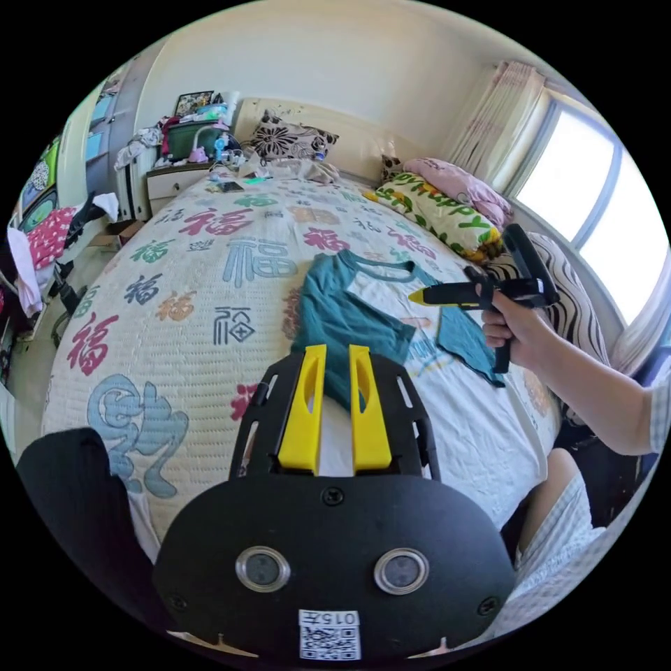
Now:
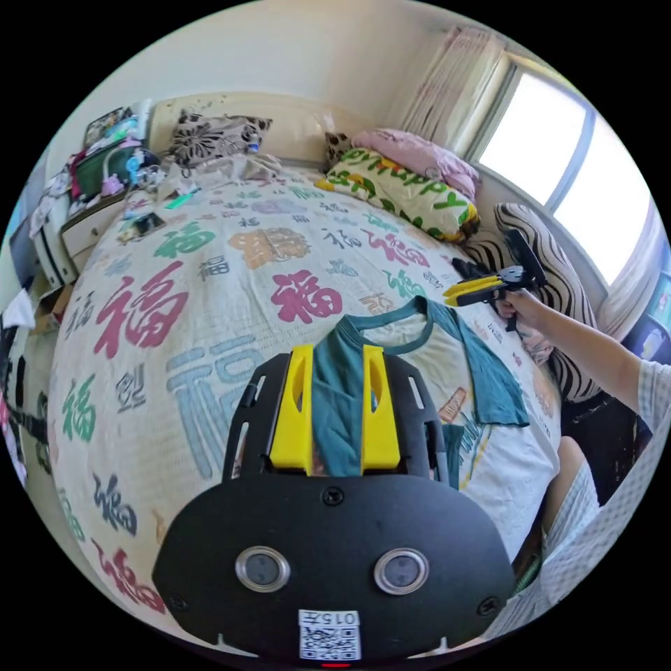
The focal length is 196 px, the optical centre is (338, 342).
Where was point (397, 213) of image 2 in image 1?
[427, 228]
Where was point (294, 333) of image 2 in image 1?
[310, 249]
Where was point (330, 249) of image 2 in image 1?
[354, 227]
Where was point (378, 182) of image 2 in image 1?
[416, 201]
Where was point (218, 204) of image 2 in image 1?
[284, 189]
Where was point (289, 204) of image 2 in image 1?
[336, 201]
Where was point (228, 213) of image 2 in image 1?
[290, 195]
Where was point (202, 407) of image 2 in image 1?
[241, 257]
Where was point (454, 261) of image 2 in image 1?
[466, 269]
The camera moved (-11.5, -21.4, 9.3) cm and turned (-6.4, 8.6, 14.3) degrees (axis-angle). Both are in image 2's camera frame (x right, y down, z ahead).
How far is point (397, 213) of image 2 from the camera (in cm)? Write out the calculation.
Same point in image 1: (427, 228)
Lens distortion: too large to triangulate
Depth ≈ 86.0 cm
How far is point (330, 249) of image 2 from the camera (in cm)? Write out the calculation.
Same point in image 1: (354, 227)
Lens distortion: too large to triangulate
Depth ≈ 44.7 cm
